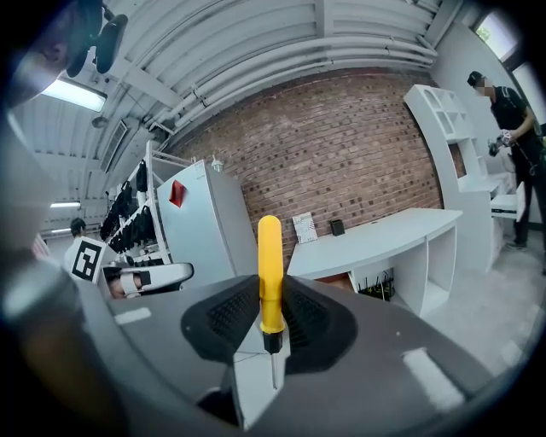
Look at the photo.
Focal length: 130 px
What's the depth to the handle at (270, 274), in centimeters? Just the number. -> 10.7
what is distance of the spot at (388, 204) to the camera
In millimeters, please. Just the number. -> 1029
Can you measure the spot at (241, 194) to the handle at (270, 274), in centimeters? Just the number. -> 120.9
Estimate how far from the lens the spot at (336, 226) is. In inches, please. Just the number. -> 40.7
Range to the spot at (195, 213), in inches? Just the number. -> 29.7
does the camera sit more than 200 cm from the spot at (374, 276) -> No.
